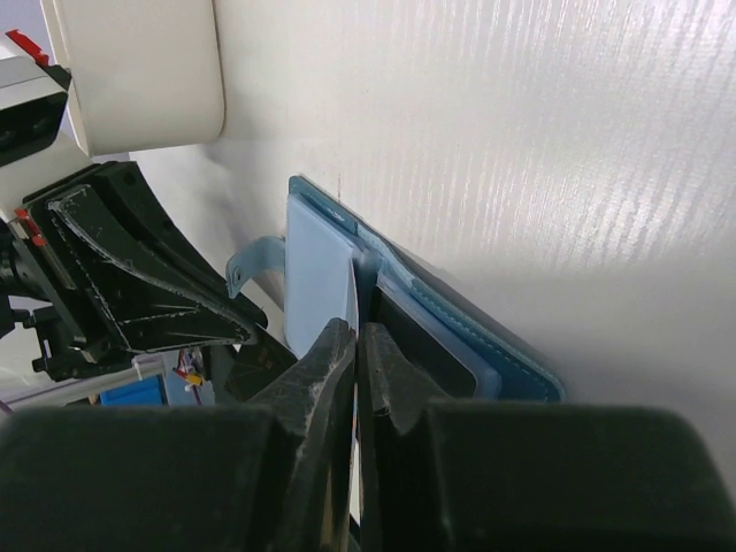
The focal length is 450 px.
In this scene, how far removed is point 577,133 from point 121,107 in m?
0.240

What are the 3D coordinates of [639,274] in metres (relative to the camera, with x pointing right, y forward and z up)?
(0.060, 0.098, 0.000)

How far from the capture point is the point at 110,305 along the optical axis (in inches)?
9.83

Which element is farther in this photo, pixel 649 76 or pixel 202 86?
pixel 202 86

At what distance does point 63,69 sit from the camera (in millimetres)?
220

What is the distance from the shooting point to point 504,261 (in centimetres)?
12.8

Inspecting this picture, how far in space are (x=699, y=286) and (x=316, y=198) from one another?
0.149 meters

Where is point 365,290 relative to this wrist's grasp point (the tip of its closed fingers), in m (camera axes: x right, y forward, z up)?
(0.003, 0.025, 0.012)

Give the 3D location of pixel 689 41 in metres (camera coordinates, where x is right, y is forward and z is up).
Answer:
(0.059, 0.082, 0.042)

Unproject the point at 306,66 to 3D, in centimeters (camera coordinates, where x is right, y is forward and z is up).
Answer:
(-2.5, 19.4, 8.9)

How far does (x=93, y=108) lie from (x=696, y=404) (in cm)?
28.4

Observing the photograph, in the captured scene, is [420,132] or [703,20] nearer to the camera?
[703,20]

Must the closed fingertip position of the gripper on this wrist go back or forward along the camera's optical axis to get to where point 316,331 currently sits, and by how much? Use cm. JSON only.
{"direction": "forward", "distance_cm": 6.9}

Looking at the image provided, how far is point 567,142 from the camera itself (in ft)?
0.345

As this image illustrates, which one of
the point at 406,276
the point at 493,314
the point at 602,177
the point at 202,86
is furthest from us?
the point at 202,86

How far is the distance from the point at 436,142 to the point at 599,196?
2.15 inches

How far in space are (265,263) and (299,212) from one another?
6.3cm

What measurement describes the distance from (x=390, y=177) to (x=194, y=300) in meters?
0.150

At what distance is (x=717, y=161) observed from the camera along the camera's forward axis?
0.270ft

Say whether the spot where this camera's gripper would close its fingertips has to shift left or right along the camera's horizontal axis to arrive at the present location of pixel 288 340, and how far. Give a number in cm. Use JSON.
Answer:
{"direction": "left", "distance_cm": 4.1}

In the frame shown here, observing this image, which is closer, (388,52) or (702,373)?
(702,373)

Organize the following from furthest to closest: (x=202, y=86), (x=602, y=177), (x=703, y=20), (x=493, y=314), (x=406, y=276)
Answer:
(x=202, y=86) → (x=406, y=276) → (x=493, y=314) → (x=602, y=177) → (x=703, y=20)

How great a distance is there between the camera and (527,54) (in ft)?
0.356

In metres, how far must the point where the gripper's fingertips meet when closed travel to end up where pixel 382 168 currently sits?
0.060

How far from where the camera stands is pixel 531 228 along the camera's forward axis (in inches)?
4.67

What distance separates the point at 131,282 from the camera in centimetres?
25.5

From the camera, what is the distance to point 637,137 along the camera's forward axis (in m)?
0.092
